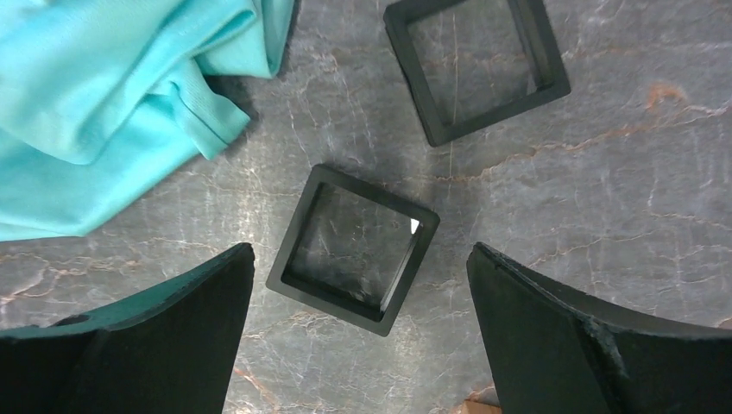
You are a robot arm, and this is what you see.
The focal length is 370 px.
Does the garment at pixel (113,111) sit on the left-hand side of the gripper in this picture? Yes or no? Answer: Yes.
